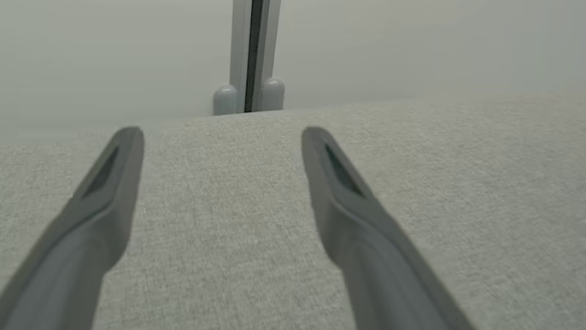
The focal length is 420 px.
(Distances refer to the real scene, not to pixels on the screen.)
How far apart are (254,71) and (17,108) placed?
0.391 metres

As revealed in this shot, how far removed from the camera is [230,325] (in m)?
0.169

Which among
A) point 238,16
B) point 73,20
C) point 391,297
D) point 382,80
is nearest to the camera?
point 391,297

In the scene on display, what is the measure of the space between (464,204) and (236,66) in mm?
502

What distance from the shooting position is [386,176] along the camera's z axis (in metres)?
0.272

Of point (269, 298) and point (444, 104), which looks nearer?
point (269, 298)

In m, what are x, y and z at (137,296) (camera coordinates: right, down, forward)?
(-0.066, 0.056, 0.174)

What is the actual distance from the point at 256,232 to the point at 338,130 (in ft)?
0.446

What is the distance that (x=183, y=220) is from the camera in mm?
218

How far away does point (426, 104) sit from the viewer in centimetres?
39.2

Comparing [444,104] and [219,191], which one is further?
[444,104]

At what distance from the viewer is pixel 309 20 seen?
27.13 inches

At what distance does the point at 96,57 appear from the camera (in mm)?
579

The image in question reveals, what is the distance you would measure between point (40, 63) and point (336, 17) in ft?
1.573

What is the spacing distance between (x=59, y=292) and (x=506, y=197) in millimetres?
261

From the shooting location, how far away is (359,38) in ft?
2.441

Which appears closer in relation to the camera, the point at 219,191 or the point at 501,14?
the point at 219,191

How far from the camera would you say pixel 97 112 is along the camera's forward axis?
0.625 m

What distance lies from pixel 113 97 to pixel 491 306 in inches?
23.24

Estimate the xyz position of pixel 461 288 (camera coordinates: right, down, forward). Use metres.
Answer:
(0.075, 0.055, 0.199)

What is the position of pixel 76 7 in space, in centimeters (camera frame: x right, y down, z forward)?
(-30.2, -22.2, 53.1)

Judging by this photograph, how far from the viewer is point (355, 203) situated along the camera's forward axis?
0.084 m

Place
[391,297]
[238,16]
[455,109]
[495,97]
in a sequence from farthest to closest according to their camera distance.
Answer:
[238,16]
[495,97]
[455,109]
[391,297]
